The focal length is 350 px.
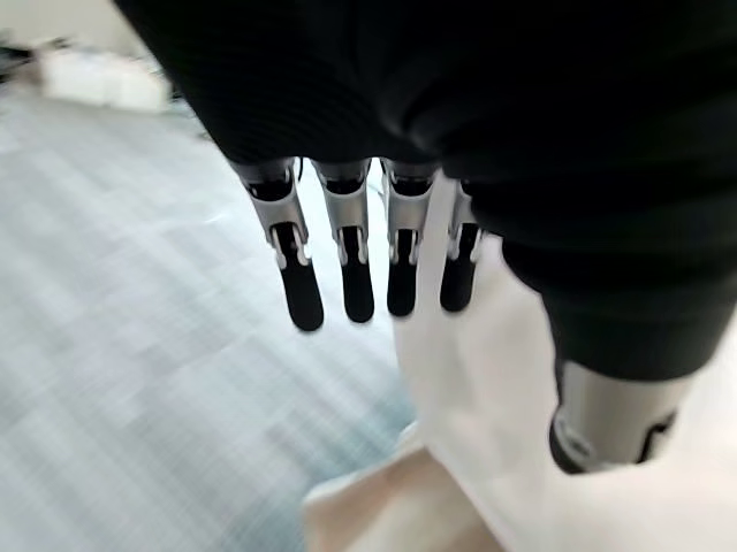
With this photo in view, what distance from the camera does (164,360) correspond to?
32.32 inches

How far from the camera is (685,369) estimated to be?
0.232 ft

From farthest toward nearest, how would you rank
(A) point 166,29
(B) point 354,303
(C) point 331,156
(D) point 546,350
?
(D) point 546,350, (B) point 354,303, (C) point 331,156, (A) point 166,29

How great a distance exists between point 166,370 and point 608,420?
91.5cm

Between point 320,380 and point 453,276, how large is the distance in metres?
0.751

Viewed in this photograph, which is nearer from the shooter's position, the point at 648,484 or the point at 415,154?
the point at 415,154

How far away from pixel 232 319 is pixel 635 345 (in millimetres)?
983

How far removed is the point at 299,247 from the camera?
133mm

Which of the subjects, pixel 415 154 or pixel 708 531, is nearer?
pixel 415 154

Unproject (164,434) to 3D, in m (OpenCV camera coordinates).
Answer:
(-0.429, 0.295, 0.699)

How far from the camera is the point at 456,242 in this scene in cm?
14.8

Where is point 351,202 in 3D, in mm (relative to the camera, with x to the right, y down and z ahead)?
(-10, -33, 138)

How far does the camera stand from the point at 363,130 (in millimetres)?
79

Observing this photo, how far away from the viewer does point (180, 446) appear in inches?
27.02

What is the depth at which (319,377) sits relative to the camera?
86.1 centimetres

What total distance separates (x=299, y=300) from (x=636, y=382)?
0.115m

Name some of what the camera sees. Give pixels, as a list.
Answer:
- white sheet (484, 424)

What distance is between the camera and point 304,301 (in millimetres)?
147
